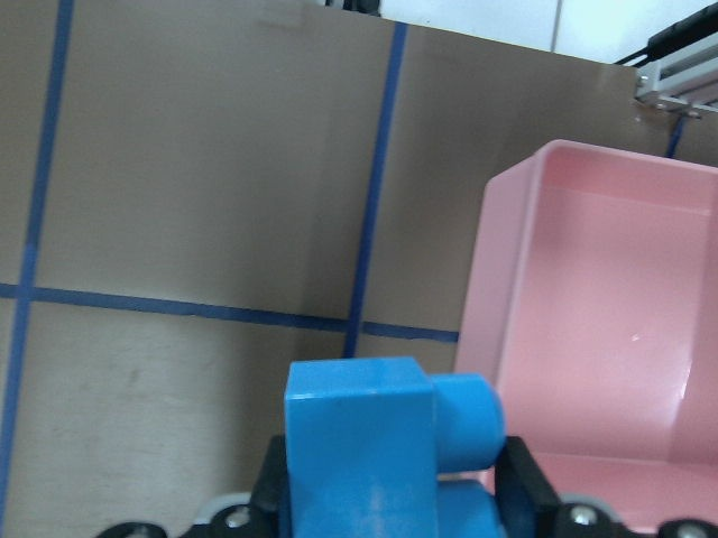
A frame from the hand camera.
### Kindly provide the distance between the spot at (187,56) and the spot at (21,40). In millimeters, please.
109

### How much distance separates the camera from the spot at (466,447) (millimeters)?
136

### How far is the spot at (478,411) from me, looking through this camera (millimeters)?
138

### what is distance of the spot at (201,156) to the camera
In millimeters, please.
374

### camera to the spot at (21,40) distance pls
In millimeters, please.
349

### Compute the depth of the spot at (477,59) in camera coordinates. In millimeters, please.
398

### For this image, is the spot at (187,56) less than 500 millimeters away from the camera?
Yep

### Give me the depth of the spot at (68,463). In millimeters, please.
379

